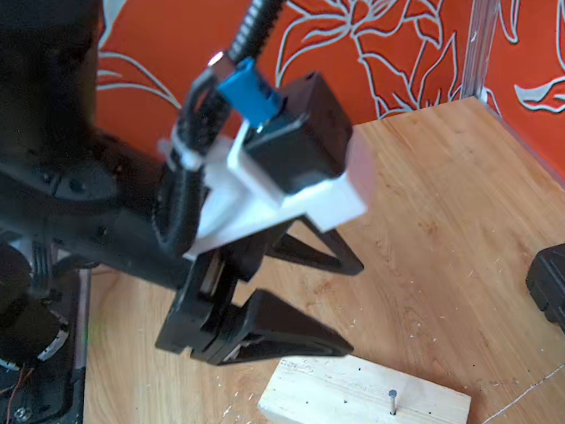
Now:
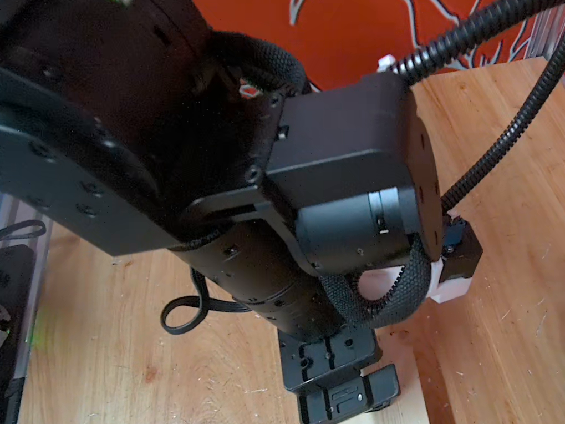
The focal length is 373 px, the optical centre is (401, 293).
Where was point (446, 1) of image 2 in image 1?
[394, 62]
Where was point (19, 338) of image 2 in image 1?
[75, 340]
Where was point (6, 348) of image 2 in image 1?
[67, 347]
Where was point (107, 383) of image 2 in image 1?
[158, 361]
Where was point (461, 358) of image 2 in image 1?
[441, 307]
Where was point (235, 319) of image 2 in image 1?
hidden
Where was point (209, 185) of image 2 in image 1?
moved
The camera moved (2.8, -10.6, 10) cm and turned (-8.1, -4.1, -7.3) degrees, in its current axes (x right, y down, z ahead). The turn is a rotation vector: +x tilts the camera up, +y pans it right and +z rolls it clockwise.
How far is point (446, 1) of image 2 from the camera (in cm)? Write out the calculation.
In image 1: (394, 62)
Lens distortion: small, but non-square pixels can throw off triangulation
Depth by eye ≈ 55.1 cm
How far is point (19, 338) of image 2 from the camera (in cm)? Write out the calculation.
In image 1: (75, 340)
Lens distortion: small
Without the rotation = (75, 340) rotated by (8.1, 4.1, 7.3) degrees = (120, 248)
Shift in x = 120 − 19 = 101 px
Pixels from centre = 120 − 401 = -281 px
Depth = (focal length × move right − pixels from centre × move ahead) ÷ shift = (373 × 2.8 − (-281) × 10) ÷ 101 = (1044.4 − (-2810)) ÷ 101 = 3854.4 ÷ 101 = 38.2 cm
